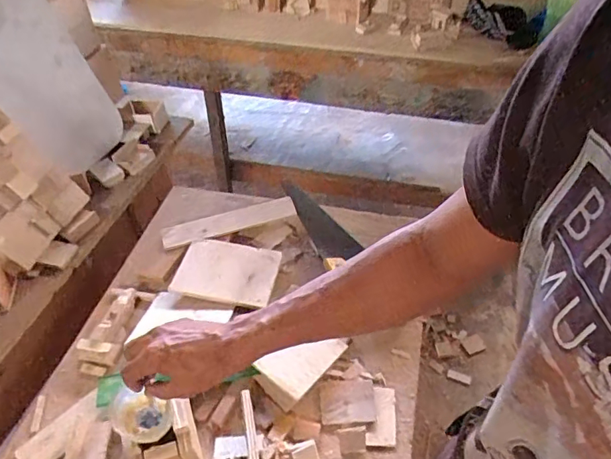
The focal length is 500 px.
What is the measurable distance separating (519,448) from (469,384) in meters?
1.262

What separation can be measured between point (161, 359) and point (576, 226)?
0.410m

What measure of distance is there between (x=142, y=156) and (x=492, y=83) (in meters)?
1.048

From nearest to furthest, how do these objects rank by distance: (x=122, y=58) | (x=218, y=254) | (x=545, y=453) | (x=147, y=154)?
(x=545, y=453), (x=218, y=254), (x=147, y=154), (x=122, y=58)

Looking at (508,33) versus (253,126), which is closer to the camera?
(508,33)

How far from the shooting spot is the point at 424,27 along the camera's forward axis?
56.64 inches

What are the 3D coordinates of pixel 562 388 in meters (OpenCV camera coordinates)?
(0.141, 0.087, 0.271)

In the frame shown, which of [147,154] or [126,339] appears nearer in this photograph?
[126,339]

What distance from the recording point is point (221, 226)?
906mm

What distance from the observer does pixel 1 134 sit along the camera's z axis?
0.816 meters

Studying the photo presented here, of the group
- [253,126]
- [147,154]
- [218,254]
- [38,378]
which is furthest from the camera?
[253,126]

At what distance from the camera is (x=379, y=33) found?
1518mm

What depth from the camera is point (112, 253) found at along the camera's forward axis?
0.932m

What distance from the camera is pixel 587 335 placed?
24.9cm

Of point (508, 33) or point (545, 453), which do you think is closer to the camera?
point (545, 453)

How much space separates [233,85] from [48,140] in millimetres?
860

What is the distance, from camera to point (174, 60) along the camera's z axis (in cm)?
161.5

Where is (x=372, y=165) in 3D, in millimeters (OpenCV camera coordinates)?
(299, -287, 2222)

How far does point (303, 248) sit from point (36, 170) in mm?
480

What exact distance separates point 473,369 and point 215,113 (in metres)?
1.288

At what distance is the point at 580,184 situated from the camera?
0.267m

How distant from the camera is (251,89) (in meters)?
1.643

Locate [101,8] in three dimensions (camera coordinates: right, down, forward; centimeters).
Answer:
(-69.9, -75.3, 169.2)
